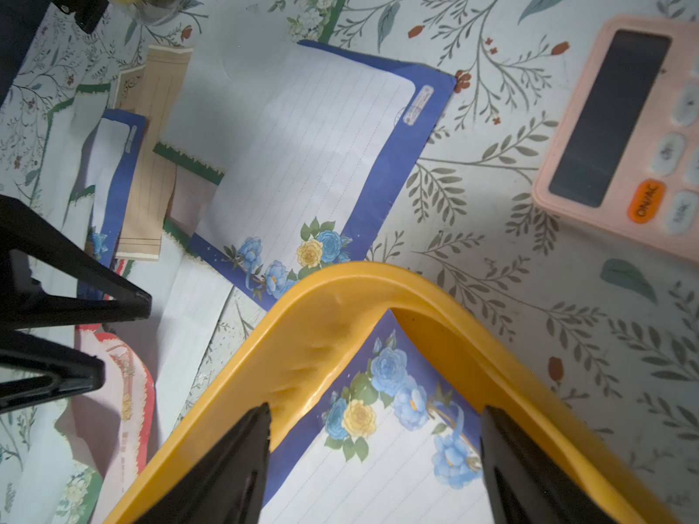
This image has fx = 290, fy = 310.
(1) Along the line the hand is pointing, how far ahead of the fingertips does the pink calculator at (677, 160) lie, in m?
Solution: 0.056 m.
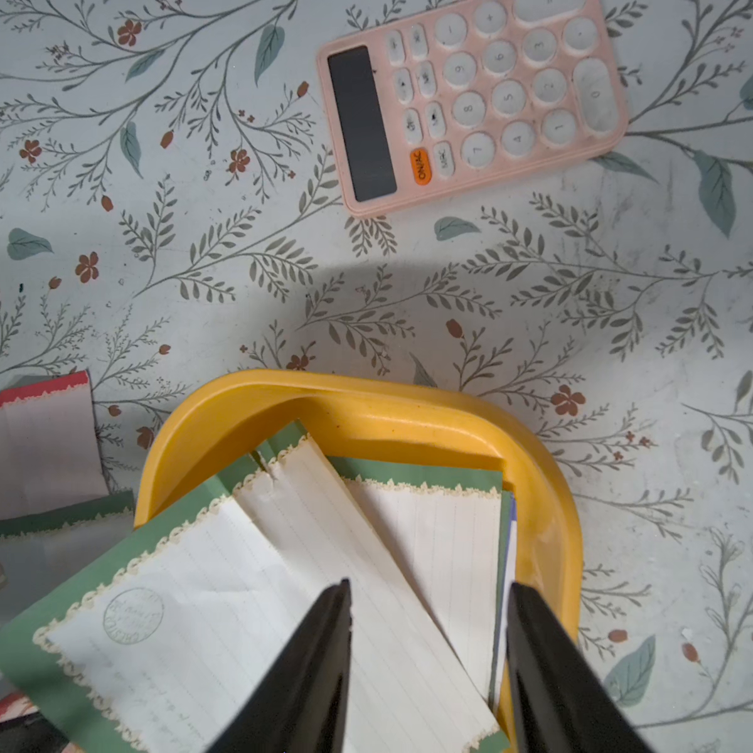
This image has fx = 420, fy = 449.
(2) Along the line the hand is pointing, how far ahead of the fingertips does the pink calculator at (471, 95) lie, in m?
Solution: 0.174 m.
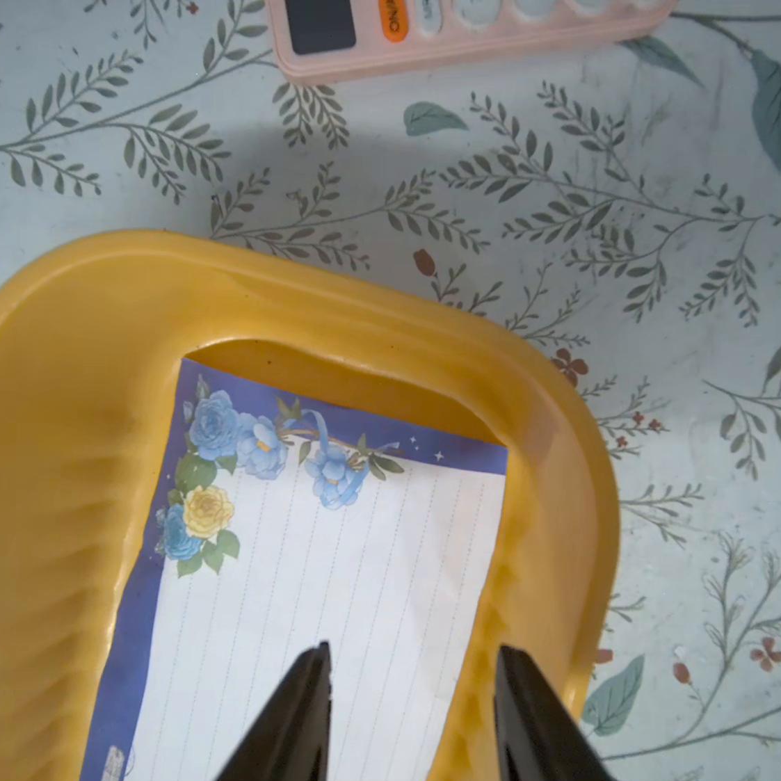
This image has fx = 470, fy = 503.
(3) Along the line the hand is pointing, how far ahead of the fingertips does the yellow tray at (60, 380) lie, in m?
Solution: 0.059 m.
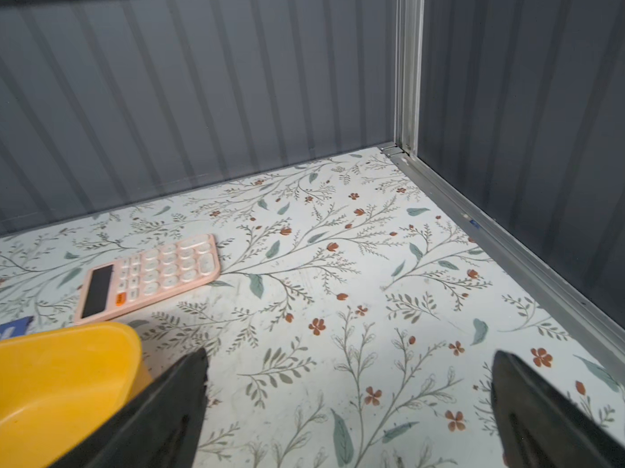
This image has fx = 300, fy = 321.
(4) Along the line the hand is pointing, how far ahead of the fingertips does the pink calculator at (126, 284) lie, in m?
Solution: 0.200 m.
